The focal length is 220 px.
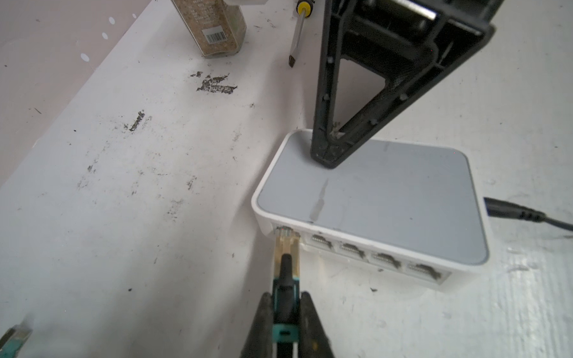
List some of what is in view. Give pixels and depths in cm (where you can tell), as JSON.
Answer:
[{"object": "clear plastic plug", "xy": [288, 250]}, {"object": "black power cord", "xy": [524, 214]}, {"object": "switch", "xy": [377, 196], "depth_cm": 10.4}]

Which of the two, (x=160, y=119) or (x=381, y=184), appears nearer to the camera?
(x=381, y=184)

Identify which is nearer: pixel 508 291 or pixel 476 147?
pixel 508 291

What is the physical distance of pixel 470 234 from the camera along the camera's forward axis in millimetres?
87

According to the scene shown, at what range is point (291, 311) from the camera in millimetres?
84

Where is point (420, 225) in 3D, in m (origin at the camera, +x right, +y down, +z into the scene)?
(0.057, 0.018, 0.092)

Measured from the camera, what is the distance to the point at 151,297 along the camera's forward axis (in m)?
0.143

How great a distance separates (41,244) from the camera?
18.7cm

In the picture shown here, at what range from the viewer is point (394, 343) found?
0.105 m

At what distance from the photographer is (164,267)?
15.0cm

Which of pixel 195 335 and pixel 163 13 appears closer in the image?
pixel 195 335

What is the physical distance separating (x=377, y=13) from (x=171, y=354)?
0.632ft

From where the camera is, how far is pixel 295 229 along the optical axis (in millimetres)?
105

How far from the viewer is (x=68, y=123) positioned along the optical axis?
26.2 centimetres

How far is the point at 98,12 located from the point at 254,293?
1.523ft

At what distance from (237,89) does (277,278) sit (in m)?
0.180

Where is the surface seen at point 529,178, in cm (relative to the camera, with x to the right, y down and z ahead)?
(13.7, 0.0, 12.2)

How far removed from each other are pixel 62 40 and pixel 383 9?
43.4 cm
